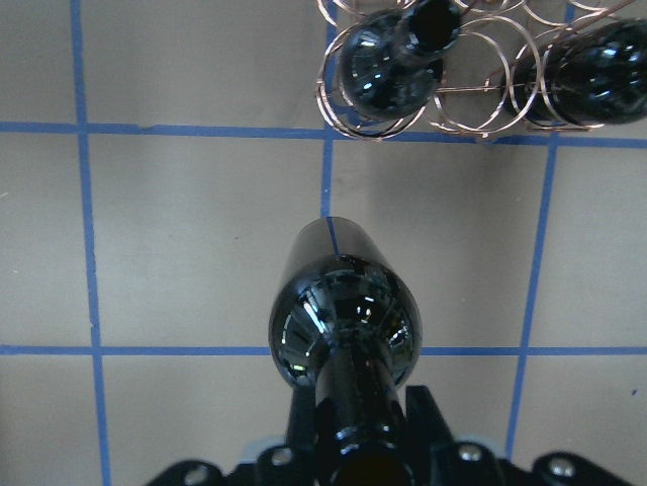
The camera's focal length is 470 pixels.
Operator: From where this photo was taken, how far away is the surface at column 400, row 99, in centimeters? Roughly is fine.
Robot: 31 centimeters
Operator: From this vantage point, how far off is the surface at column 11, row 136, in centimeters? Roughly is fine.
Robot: 46 centimeters
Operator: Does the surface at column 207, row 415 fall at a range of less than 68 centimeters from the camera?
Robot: yes
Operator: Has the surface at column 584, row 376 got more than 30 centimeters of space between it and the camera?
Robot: yes
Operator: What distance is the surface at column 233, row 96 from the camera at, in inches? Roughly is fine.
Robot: 18 inches
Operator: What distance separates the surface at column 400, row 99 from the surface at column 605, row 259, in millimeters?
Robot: 359 millimeters
